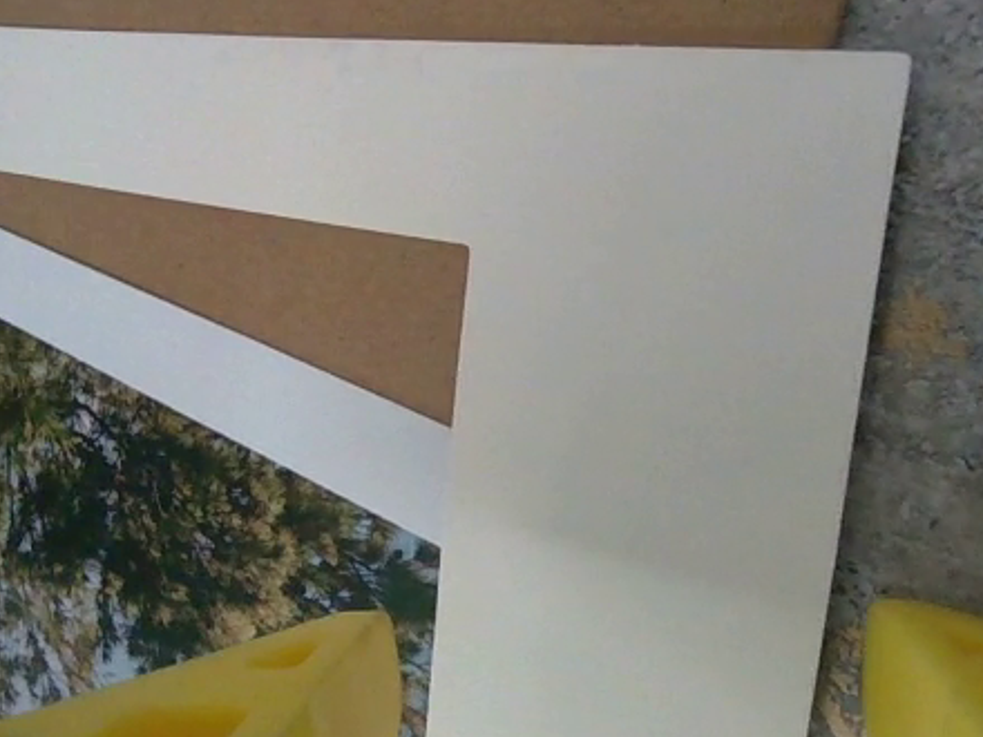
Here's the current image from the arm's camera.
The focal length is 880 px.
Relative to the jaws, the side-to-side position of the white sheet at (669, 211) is 0.5 cm right.
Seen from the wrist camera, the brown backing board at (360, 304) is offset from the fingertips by 3.7 cm left.
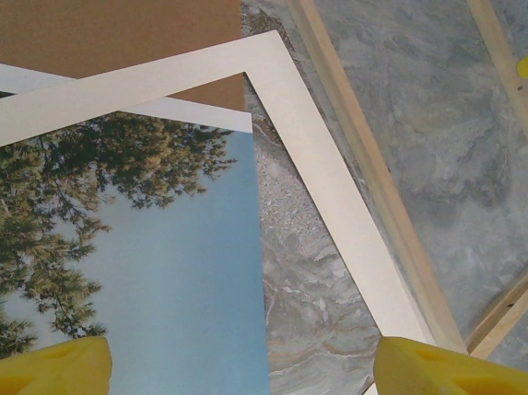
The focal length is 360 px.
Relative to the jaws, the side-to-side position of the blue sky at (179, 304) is 3.7 cm left.
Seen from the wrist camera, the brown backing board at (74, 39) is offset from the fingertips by 10.3 cm left.
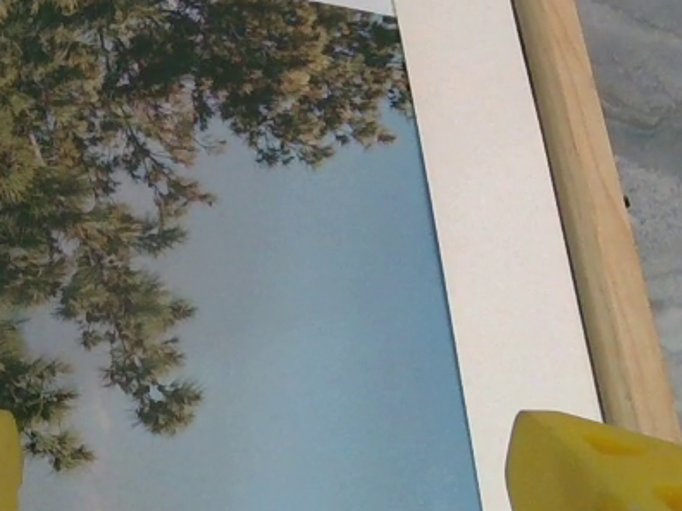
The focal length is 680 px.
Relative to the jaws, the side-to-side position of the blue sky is 1.5 cm right.
